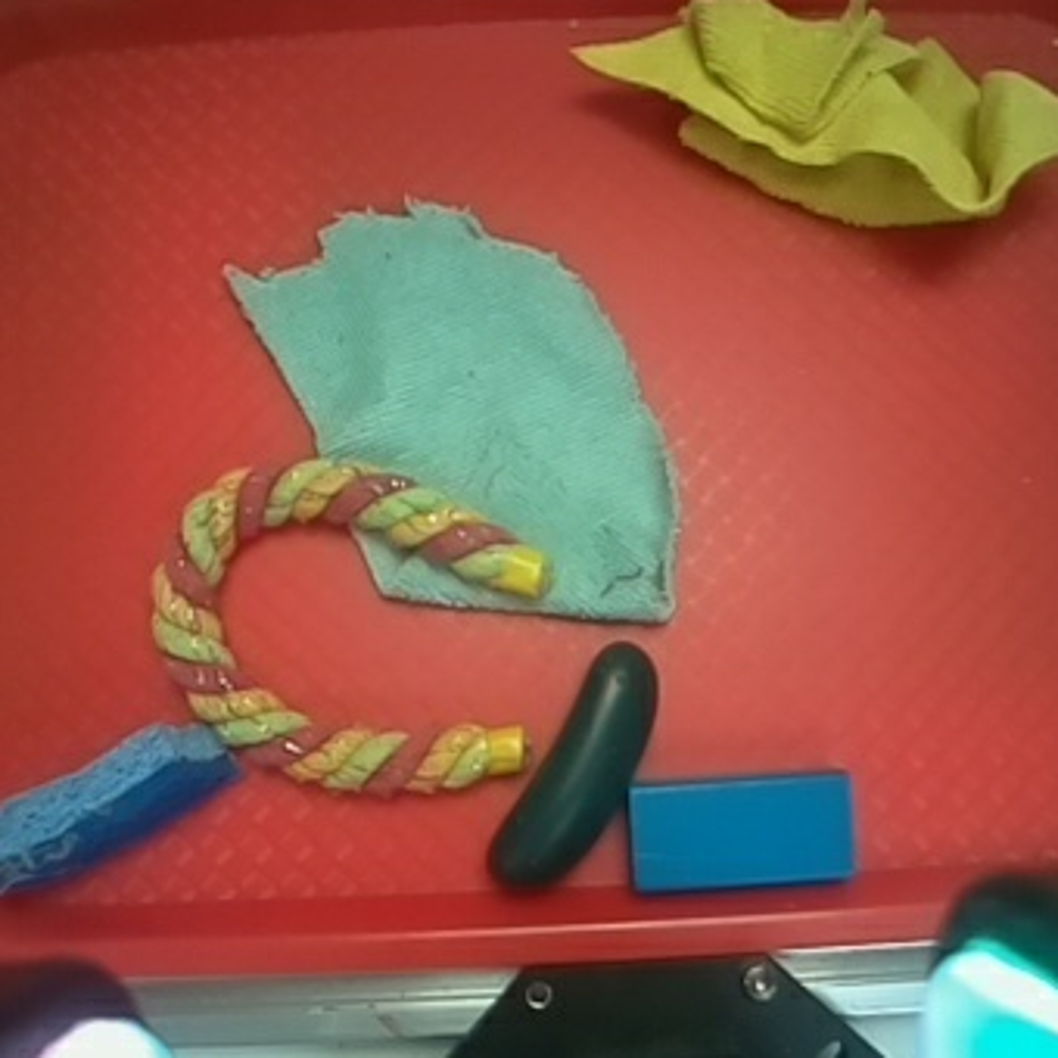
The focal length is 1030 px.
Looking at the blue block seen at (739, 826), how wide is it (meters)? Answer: 0.030 meters
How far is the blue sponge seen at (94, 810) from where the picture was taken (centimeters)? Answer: 27.7 centimeters
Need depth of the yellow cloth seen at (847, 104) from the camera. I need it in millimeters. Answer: 282 millimeters
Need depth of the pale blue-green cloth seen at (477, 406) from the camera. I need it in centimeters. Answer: 30.2 centimeters
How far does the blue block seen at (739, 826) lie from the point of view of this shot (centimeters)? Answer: 28.4 centimeters
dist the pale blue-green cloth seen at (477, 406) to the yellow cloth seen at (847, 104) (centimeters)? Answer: 13.5 centimeters
